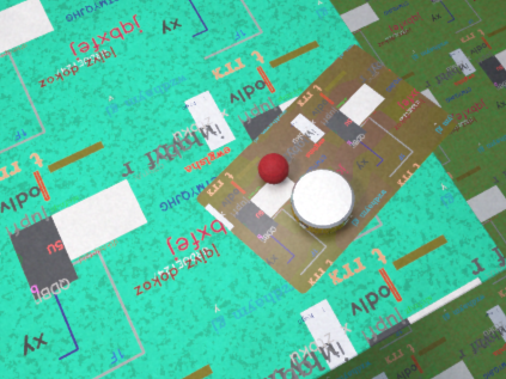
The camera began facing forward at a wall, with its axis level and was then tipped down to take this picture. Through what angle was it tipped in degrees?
68

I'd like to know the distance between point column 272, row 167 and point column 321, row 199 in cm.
7.7

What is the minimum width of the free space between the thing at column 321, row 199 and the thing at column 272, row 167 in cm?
1.7

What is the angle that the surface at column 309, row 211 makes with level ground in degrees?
0

